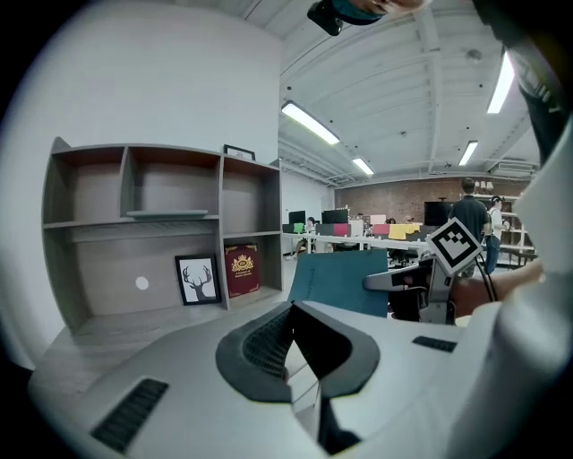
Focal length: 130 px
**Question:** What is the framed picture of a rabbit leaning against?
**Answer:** It shows a deer, not a rabbit.

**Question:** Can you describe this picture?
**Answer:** A gripper's view of a table with a small grey shelf unit holding a framed picture and a dark red book, with a busy office in the background.

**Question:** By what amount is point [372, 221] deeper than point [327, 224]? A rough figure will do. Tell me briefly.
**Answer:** By about 173 centimetres.

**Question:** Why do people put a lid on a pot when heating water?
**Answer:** The lid traps heat and steam, so the water boils sooner.

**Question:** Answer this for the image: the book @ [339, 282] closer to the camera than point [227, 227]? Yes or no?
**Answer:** yes

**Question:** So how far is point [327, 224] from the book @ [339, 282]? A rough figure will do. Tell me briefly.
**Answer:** I'd say 259 centimetres.

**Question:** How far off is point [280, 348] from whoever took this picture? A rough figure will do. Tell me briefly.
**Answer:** Roughly 8 centimetres.

